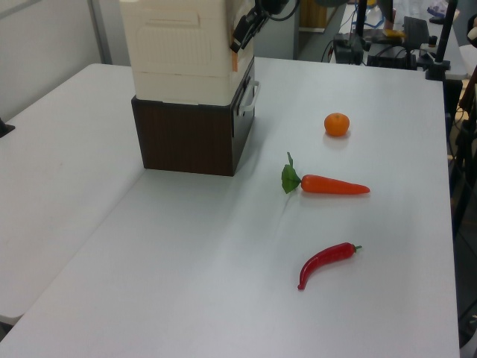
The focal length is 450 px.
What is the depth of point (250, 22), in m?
0.967
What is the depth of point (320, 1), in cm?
84.4
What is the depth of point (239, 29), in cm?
99.1
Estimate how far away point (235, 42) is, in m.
1.038
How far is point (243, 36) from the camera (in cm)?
99.8
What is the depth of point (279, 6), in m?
0.968
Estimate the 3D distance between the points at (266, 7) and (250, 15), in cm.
3.7
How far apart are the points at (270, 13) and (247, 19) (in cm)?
5.4
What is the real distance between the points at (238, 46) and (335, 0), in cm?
28.2
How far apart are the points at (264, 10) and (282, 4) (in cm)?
4.0
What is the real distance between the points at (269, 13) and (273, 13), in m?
0.010
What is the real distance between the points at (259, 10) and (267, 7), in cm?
1.9
